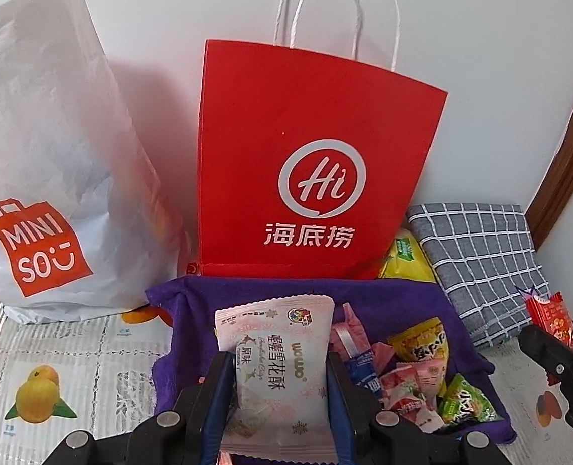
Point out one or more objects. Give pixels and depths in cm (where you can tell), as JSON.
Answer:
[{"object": "white plastic shopping bag", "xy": [26, 175], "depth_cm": 16.2}, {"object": "red paper bag", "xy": [311, 165], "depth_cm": 26.9}, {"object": "purple cloth", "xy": [261, 297]}]

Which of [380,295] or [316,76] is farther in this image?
[380,295]

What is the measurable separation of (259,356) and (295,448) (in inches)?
1.48

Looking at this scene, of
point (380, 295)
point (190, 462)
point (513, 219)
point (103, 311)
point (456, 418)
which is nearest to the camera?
point (190, 462)

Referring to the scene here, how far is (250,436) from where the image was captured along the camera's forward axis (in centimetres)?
9.2

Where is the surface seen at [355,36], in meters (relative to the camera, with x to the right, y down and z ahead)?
(0.079, -0.228, 0.295)

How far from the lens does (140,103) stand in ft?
0.952

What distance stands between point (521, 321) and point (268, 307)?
438 millimetres

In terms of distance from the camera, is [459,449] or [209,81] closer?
[459,449]

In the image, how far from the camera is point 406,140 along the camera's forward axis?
0.274 meters

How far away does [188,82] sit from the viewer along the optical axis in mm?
293

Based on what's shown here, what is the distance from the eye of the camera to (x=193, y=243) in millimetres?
383

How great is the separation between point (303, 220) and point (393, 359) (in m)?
0.174

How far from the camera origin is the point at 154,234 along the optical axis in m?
0.277

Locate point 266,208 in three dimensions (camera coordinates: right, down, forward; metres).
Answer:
(-0.019, -0.023, 0.289)

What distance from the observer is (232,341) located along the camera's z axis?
0.365ft

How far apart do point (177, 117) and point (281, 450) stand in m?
0.328

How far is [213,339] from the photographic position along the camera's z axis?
0.289 m
